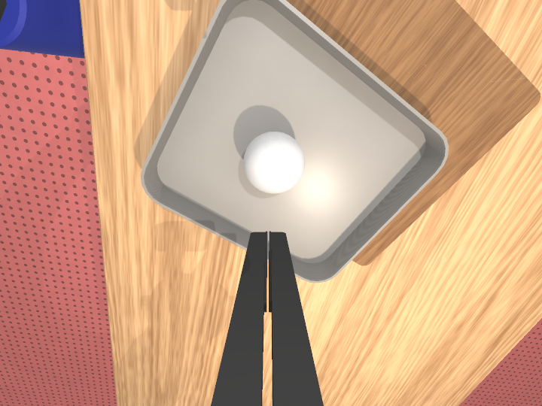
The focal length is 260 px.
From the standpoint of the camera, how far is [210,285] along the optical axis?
0.365m

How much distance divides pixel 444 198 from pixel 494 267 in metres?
0.148

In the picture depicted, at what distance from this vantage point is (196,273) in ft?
1.166

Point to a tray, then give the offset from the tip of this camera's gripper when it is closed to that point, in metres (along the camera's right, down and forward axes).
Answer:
(303, 100), offset (0.034, -0.118, 0.139)

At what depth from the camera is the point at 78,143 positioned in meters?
0.945

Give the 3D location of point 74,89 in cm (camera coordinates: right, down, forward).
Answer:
(-66.6, -38.3, 86.6)

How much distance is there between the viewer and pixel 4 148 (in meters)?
0.949

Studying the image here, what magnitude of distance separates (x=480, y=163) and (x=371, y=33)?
7.56 inches

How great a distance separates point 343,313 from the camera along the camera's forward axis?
0.393 metres

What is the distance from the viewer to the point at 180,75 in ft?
0.815

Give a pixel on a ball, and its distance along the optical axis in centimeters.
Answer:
[274,162], 22.3 centimeters

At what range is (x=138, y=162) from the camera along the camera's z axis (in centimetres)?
28.5

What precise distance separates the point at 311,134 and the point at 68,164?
1.084 metres

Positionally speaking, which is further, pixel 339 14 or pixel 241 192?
pixel 241 192

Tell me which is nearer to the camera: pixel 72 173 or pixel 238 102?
pixel 238 102

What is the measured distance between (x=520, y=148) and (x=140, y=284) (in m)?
0.502

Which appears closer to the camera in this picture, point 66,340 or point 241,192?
point 241,192

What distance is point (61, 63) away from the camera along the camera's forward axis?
2.727 ft

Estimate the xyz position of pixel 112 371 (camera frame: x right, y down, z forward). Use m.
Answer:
(-0.952, 1.010, 1.536)
